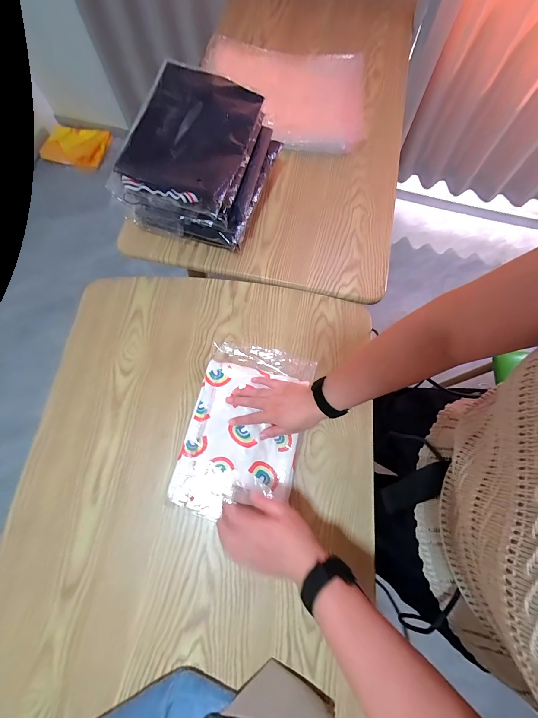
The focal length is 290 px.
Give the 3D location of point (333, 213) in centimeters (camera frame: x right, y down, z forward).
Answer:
(14.7, -33.5, 65.5)

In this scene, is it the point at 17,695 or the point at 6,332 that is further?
the point at 6,332

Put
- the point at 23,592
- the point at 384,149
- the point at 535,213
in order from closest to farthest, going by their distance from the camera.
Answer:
the point at 23,592, the point at 384,149, the point at 535,213

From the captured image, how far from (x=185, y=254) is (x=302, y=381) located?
0.366 metres

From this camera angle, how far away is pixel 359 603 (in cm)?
30.0

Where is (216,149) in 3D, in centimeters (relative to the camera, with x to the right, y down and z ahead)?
(-9.5, -37.7, 51.4)

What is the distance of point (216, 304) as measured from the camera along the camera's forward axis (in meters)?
0.584

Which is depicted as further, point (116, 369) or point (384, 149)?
point (384, 149)

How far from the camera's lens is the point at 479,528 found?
0.216 meters

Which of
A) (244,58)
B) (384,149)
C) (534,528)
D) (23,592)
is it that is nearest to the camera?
(534,528)

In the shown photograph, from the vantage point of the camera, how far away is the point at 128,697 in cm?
39.3

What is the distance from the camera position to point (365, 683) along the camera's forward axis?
253 millimetres

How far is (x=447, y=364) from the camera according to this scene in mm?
326

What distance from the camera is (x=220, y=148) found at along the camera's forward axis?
516 mm

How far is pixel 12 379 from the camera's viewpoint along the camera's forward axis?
4.089 ft

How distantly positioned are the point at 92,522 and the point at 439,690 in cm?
47.4

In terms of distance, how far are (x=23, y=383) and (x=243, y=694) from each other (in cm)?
139.2

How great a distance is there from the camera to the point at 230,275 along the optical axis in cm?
61.1

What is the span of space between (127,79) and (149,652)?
6.276 ft

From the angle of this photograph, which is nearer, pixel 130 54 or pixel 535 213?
pixel 130 54

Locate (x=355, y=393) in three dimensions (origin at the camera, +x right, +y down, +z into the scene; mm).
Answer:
(120, 48, 396)

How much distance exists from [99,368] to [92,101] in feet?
5.591

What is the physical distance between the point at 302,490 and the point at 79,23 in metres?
1.807
